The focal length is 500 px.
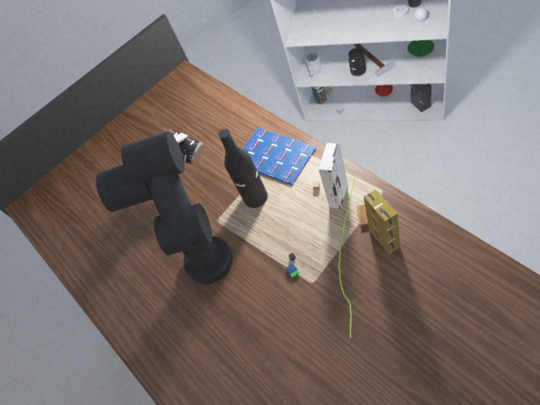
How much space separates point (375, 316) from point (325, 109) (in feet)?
6.057

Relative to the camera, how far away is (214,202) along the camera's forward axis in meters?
1.538

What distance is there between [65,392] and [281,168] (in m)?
1.609

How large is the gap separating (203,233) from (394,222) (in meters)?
0.462

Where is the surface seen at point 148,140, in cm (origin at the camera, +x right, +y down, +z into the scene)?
(-28.4, -14.5, 116.6)

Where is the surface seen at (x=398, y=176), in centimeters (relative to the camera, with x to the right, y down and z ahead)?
(65.7, -13.3, 251.2)

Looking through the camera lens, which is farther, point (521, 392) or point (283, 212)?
point (283, 212)

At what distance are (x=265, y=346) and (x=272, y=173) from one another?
20.88 inches

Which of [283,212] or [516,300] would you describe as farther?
[283,212]

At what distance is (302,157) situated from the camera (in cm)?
153.6

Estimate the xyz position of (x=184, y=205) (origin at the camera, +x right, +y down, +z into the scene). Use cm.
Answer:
(-20.9, 0.7, 121.9)

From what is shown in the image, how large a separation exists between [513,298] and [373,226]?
14.60 inches

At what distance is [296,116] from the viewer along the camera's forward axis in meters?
2.910

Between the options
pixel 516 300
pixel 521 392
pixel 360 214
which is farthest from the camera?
pixel 360 214

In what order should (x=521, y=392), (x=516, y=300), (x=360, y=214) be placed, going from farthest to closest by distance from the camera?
1. (x=360, y=214)
2. (x=516, y=300)
3. (x=521, y=392)

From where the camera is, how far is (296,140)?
1.578 m

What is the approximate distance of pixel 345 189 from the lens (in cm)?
142.5

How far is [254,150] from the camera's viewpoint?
1599 millimetres

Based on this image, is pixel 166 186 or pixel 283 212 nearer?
pixel 166 186

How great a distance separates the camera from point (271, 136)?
5.297 ft

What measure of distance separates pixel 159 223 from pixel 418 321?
0.673 meters

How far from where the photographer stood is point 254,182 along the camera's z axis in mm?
1398

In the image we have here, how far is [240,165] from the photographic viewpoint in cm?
132.9
